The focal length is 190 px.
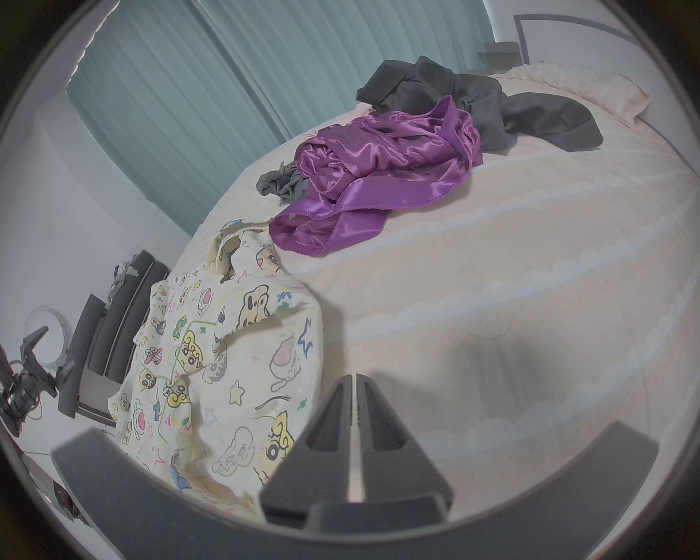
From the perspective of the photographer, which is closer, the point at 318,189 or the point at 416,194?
the point at 416,194

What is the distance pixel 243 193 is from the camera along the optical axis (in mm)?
548

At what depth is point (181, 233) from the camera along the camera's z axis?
1.63 meters

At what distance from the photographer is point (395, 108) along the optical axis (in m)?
0.20

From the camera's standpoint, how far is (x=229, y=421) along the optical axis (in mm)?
120

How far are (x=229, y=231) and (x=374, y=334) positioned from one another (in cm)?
23.6

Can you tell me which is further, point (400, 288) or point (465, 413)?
point (400, 288)

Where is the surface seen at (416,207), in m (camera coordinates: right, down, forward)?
(0.066, -0.071, 0.173)

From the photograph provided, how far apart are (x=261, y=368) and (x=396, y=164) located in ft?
0.75

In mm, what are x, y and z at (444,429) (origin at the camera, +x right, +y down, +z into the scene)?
(49, 76, 75)

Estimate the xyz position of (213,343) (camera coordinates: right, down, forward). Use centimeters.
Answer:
(-14.2, 6.7, 16.6)

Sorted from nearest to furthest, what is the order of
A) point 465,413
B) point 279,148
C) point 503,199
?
point 465,413, point 503,199, point 279,148

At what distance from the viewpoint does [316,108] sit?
1.01m

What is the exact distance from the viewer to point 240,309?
0.476ft

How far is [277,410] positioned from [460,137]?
11.38 inches

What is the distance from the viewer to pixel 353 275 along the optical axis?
0.16 metres

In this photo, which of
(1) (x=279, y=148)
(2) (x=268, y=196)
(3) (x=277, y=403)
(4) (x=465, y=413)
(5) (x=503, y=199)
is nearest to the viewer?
(4) (x=465, y=413)

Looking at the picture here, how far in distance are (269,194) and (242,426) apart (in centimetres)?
41.6

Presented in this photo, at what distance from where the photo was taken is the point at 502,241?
11.6cm

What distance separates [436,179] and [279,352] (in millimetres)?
217

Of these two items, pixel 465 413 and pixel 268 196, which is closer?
pixel 465 413

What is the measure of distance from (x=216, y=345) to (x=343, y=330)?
0.14m

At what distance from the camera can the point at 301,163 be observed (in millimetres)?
242
